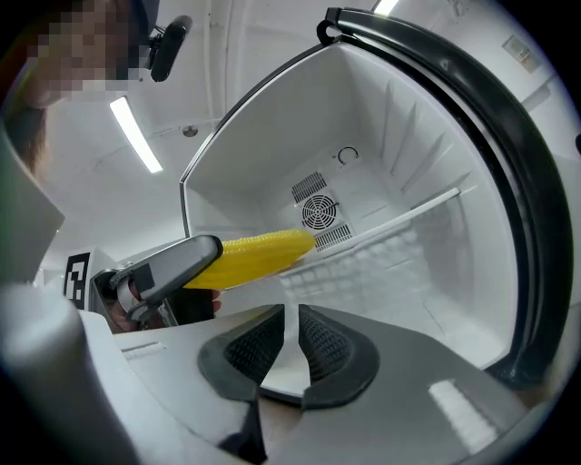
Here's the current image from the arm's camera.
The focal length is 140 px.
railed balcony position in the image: Not in frame.
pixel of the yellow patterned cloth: Yellow patterned cloth not found.
